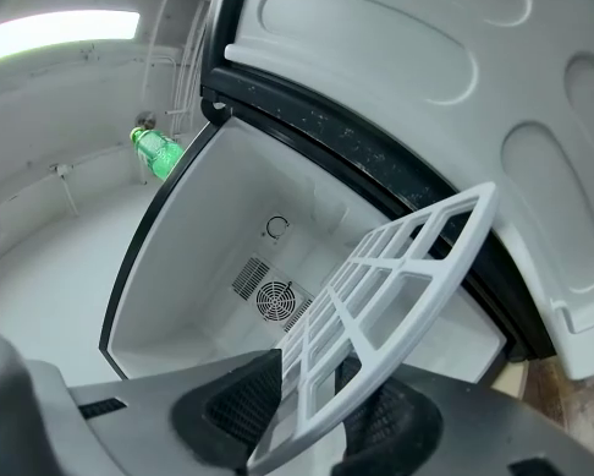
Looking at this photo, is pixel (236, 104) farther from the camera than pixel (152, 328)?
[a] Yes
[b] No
[b]
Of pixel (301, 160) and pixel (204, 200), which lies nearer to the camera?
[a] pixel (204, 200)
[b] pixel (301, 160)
[b]
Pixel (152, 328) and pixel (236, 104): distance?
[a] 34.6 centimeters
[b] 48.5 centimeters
[a]
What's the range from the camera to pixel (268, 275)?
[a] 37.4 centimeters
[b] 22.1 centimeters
[a]
